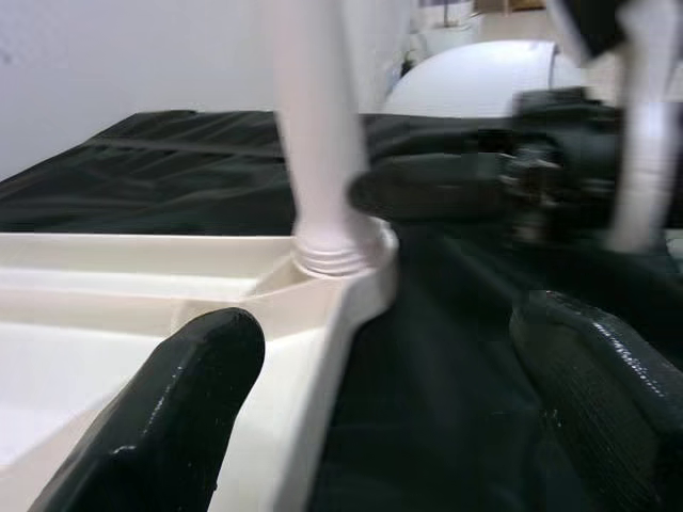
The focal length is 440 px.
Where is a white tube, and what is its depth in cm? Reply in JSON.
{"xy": [337, 240], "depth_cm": 21.4}
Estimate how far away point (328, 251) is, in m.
0.215
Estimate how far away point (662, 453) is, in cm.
5.8
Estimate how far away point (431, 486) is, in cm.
15.8
